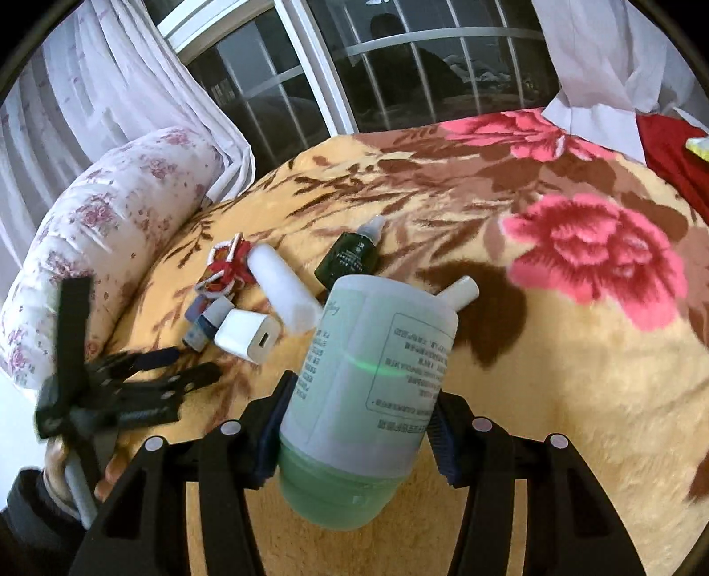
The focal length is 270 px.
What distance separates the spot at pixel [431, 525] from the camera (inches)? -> 3.1
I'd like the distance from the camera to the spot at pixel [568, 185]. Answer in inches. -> 9.0
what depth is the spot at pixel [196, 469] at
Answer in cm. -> 5.8
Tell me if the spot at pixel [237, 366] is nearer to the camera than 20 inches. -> yes
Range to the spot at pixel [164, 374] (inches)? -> 8.8
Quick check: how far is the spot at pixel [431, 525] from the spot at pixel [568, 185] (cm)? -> 34.4
